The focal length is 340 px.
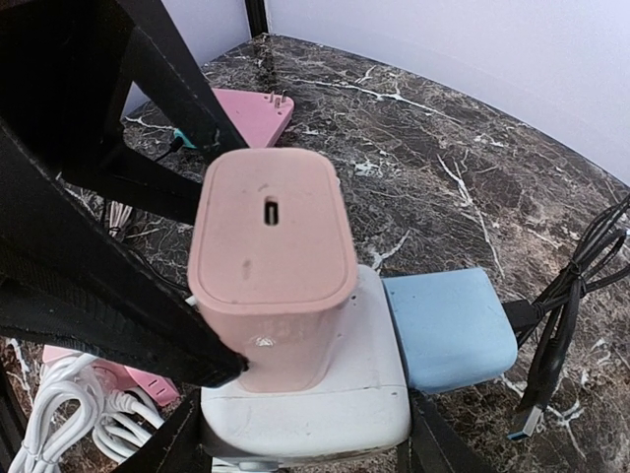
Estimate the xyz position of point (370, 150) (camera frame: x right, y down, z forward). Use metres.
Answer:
(0.078, -0.104, 0.391)

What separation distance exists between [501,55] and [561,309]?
0.448 m

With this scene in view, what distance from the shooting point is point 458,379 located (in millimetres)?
92

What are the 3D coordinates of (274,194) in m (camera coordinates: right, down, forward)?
(-0.006, -0.008, 0.062)

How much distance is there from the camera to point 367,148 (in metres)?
0.394

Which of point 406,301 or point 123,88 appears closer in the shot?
point 123,88

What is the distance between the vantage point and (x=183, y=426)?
6.8 cm

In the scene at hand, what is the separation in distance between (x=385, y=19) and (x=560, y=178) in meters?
0.376

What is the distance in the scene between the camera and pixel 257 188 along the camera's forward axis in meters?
0.063

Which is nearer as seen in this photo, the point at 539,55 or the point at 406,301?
the point at 406,301

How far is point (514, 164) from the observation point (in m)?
0.368

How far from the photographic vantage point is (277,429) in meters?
0.073

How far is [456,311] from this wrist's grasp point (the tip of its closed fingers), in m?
0.056

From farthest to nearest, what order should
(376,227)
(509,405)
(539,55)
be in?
(539,55) → (376,227) → (509,405)

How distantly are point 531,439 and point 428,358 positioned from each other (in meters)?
0.227

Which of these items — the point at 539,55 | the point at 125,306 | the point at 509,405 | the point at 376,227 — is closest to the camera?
the point at 125,306

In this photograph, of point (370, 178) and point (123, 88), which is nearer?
point (123, 88)

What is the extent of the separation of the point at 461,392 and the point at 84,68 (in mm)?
300

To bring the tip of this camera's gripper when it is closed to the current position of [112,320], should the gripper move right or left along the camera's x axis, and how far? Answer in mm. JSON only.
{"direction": "left", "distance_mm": 30}

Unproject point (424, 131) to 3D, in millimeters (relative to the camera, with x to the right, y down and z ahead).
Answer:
(155, -138, 407)

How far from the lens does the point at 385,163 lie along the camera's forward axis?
1.241 ft

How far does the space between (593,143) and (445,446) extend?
1.782ft

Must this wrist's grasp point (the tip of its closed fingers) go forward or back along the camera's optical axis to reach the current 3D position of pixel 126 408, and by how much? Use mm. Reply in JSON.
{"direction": "forward", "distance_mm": 93}

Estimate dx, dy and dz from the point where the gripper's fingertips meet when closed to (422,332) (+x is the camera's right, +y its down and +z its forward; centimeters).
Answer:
(3.6, -2.3, 0.3)

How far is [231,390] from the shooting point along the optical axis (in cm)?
7.8

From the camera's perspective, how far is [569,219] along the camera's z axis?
1.037ft

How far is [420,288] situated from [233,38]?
0.716m
